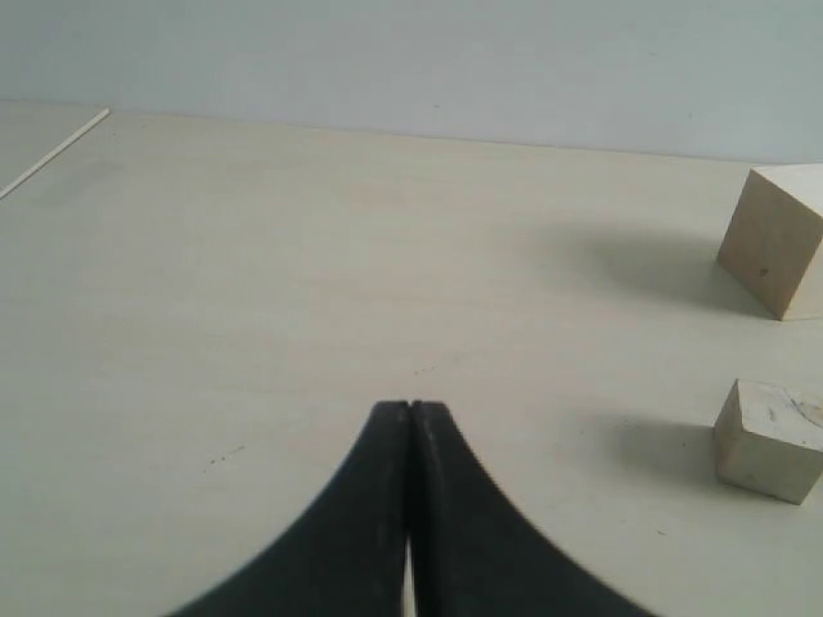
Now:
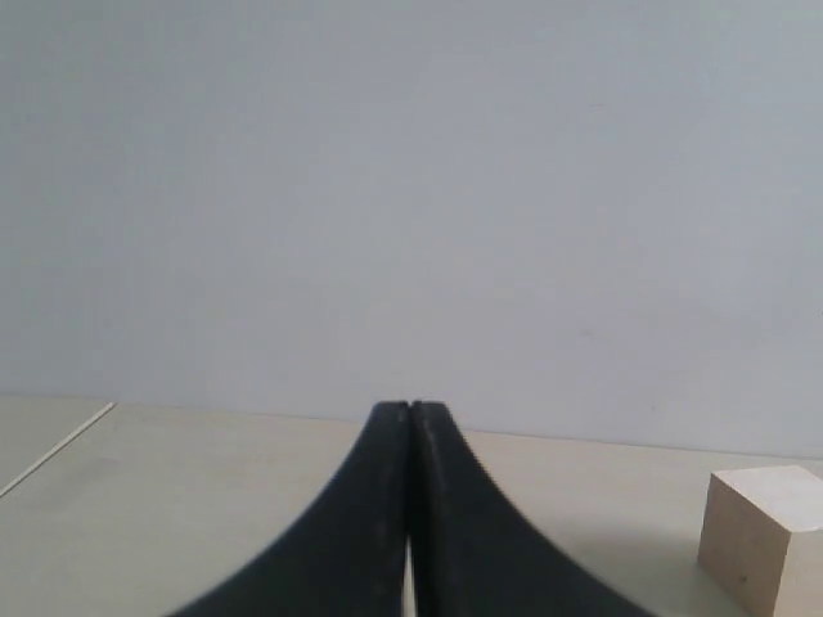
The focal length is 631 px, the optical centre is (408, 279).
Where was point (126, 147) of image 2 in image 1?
out of view
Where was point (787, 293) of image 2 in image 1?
out of view
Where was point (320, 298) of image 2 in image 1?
out of view
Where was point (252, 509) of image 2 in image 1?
[264, 210]
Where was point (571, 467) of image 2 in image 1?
[594, 175]
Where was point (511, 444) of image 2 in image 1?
[532, 153]
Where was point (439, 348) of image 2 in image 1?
[458, 47]
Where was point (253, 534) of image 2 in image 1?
[267, 231]
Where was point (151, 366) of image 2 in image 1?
[142, 69]
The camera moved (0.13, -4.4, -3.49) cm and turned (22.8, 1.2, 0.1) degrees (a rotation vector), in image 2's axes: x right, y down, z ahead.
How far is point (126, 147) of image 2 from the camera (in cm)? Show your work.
Same point in image 1: out of view, so can't triangulate
Estimated depth ≈ 66.4 cm
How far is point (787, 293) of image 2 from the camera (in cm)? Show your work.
Same point in image 1: out of view, so can't triangulate
Estimated depth ≈ 64.4 cm
